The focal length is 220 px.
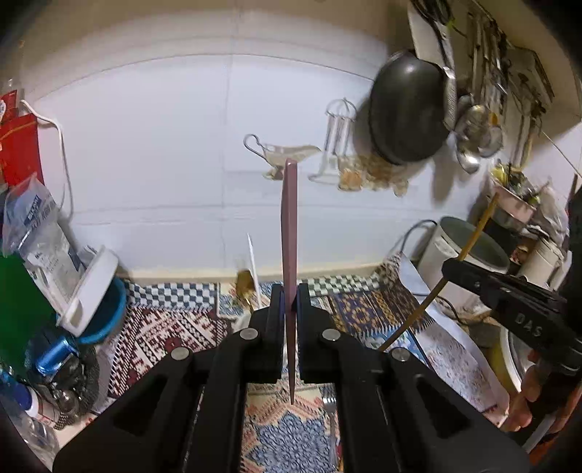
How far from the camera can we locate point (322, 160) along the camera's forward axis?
0.389m

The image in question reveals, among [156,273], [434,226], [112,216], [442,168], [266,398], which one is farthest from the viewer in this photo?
[434,226]

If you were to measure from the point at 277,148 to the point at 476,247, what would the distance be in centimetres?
57.4

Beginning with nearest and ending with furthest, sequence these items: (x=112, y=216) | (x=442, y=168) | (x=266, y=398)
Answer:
(x=266, y=398)
(x=112, y=216)
(x=442, y=168)

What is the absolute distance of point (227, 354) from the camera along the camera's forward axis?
0.064 meters

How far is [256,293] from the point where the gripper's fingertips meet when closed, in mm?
218

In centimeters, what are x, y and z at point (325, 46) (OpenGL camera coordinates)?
(5.5, 30.8, -26.8)

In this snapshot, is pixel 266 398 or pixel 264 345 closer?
pixel 264 345

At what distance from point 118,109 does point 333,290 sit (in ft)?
1.910

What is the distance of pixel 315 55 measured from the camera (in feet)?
0.907

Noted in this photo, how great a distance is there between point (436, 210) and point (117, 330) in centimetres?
83.7

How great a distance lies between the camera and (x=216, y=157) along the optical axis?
341 mm

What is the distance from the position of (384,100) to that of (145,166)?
406mm

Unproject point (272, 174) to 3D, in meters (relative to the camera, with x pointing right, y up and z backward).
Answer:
(-0.032, 0.106, -0.381)

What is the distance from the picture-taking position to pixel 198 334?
0.369 m

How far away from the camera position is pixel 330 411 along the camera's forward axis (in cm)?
27.7

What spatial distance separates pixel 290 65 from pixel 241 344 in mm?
371

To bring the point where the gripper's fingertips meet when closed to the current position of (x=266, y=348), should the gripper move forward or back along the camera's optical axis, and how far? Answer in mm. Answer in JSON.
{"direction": "back", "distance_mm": 59}

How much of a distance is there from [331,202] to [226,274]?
0.269 meters

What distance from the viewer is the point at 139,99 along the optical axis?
24.6 cm

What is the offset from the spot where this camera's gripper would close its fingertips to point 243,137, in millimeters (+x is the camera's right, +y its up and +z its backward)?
(-77, 192, -203)

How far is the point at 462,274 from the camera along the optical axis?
137 mm

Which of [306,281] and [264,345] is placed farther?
[306,281]

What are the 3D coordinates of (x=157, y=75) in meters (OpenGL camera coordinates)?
(-0.207, 0.246, -0.234)

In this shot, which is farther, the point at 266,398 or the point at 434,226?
the point at 434,226

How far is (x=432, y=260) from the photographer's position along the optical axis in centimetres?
48.7

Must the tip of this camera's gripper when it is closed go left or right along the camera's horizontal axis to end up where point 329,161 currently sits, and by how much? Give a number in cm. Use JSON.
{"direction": "right", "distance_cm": 7.1}
